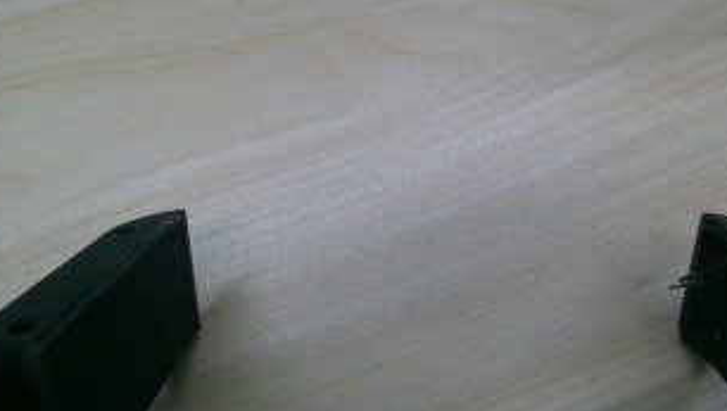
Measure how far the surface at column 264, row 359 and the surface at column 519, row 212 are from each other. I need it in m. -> I'd say 0.059 metres.
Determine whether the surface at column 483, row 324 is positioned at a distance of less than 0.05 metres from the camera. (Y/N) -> N
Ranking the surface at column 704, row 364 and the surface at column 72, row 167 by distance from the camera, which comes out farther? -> The surface at column 72, row 167 is more distant.
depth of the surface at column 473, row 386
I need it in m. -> 0.092 metres from the camera.
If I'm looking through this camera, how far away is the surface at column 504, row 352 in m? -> I'd say 0.094 metres.
